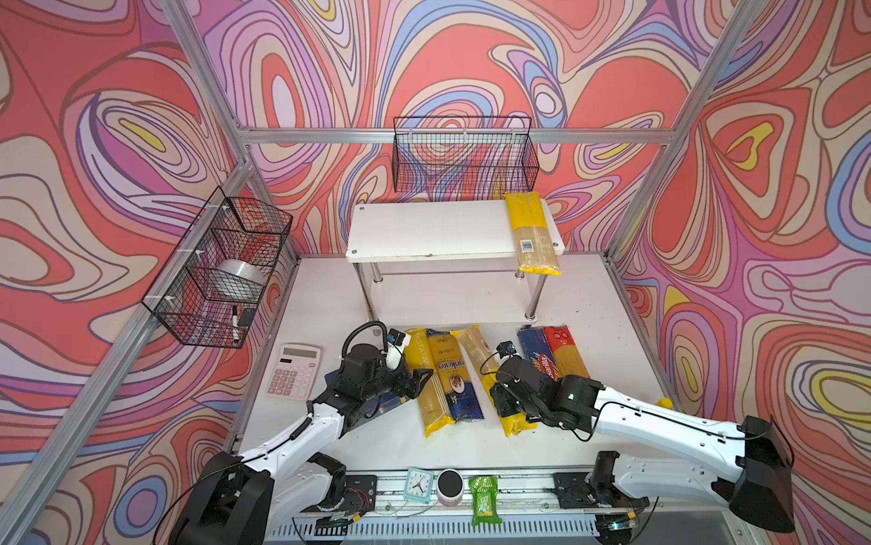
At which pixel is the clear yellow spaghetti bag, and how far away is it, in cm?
(535, 249), 72.7 cm
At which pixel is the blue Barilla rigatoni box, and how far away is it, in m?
(391, 398), 0.821 m
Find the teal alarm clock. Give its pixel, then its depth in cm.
(418, 483), 74.2 cm
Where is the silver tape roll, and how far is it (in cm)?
(238, 267), 75.4 cm
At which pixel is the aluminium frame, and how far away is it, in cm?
(255, 136), 90.6 cm
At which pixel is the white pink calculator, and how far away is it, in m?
(293, 378), 0.904 m
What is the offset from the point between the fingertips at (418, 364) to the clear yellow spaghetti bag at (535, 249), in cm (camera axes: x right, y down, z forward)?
26.4, -27.9, -12.0
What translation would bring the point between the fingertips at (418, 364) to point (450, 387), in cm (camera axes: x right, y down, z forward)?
8.5, 7.0, 3.6
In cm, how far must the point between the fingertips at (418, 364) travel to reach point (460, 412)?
16.3
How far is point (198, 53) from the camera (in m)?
0.753
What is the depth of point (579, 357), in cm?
95.8
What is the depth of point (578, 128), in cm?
93.2
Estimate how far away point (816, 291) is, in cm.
59.3
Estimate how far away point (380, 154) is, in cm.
98.7
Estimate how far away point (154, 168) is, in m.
0.656
